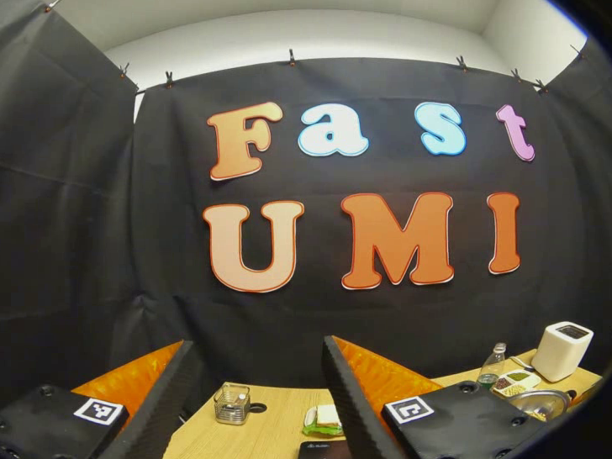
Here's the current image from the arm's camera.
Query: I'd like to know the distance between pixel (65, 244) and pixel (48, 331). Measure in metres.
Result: approximately 0.261 metres
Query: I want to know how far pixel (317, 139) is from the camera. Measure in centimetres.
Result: approximately 89.0 centimetres
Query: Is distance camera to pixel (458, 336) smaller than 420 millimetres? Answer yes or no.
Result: no
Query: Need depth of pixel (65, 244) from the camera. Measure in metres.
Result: approximately 0.469 metres
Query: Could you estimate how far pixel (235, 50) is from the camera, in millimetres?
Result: approximately 1931 millimetres
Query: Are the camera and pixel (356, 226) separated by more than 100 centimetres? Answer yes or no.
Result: no
